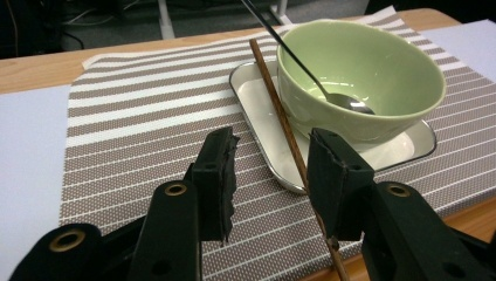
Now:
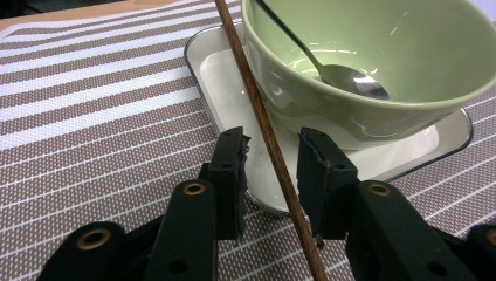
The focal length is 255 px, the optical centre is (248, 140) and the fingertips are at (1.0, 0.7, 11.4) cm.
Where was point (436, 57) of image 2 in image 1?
[408, 89]
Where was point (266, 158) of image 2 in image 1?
[287, 155]
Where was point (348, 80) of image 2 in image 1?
[346, 104]
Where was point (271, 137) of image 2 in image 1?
[293, 140]
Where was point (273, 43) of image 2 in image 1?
[294, 76]
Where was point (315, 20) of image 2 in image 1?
[323, 61]
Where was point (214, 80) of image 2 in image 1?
[248, 100]
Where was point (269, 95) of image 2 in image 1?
[292, 111]
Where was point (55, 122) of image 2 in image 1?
[118, 127]
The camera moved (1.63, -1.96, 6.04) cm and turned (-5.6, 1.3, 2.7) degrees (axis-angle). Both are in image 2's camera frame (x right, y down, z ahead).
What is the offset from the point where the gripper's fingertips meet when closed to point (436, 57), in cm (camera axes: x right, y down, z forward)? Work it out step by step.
Same point in image 1: (408, 89)
Lens distortion: small
Without the rotation = (408, 89) rotated by (5.6, -1.3, -2.7) degrees = (401, 56)
Parallax in x = 401 − 436 = -35 px
Pixels from centre = 401 − 248 = 153 px
Depth = (focal length × move right − pixels from centre × move ahead) / parallax = (255 × 1.63 − 153 × 6.04) / (-35) = (415.65 − 924.12) / (-35) = -508.47 / (-35) = 14.5 cm
Right of the camera ≈ 10.9 cm
Down from the camera ≈ -4.8 cm
Offset = (right, down, depth) − fingertips = (10.9, -4.8, 14.5) − (1.0, 0.7, 11.4) = (9.9, -5.5, 3.1) cm
Between the fingers? no
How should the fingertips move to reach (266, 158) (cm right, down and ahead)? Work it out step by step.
Same point in image 1: (287, 155)
Lens distortion: small
Without the rotation = (287, 155) rotated by (5.6, -1.3, -2.7) degrees = (281, 128)
Parallax in y = 128 − 158 = -30 px
Pixels from centre = 128 − 140 = -12 px
Depth = (focal length × move down − pixels from centre × move ahead) / parallax = (255 × (-1.96) − (-12) × 6.04) / (-30) = (-499.8 − (-72.48)) / (-30) = -427.32 / (-30) = 14.2 cm
Right of the camera = (x − centre x) × depth / focal length = (266 − 248) × 14.2 / 255 = 1.0 cm
Down from the camera = (y − centre y) × depth / focal length = (158 − 140) × 14.2 / 255 = 1.0 cm
Offset = (right, down, depth) − fingertips = (1.0, 1.0, 14.2) − (1.0, 0.7, 11.4) = (0.0, 0.3, 2.8) cm
Between the fingers? no
